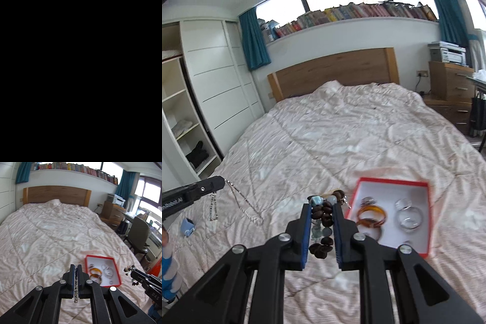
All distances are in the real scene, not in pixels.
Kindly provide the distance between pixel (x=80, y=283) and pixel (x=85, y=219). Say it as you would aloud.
forty-two inches
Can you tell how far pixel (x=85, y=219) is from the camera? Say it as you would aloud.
forty-two inches
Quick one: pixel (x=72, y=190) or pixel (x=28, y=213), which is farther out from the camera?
pixel (x=72, y=190)
